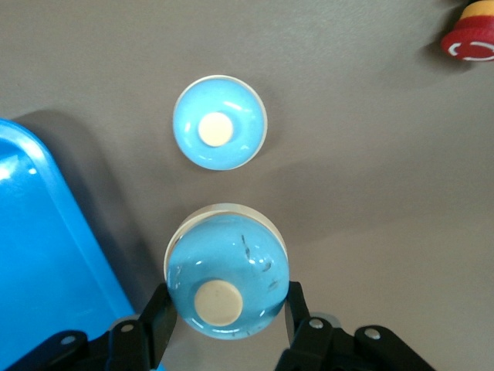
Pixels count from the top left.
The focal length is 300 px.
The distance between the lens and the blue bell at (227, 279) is 12 centimetres.
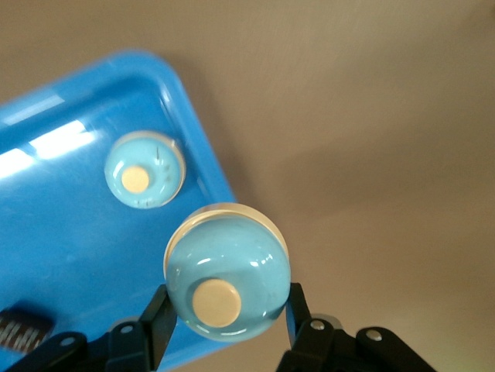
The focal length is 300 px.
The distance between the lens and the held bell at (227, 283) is 12 centimetres.
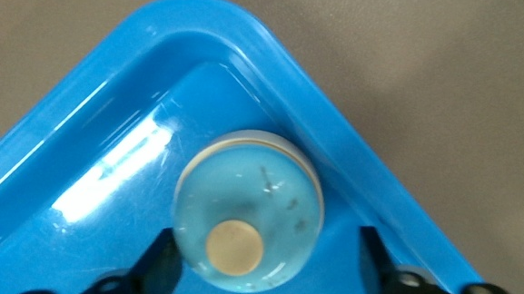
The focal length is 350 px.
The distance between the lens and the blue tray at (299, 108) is 12 centimetres.
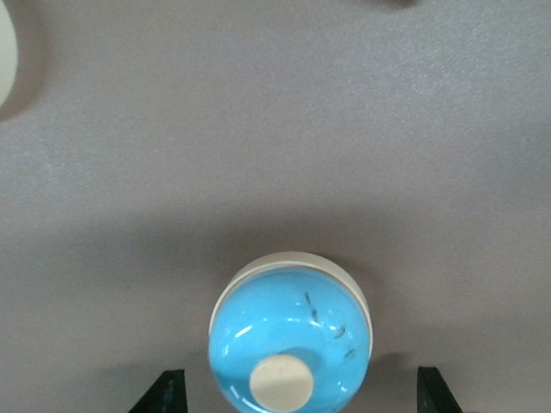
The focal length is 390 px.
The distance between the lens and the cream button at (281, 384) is 12 centimetres.
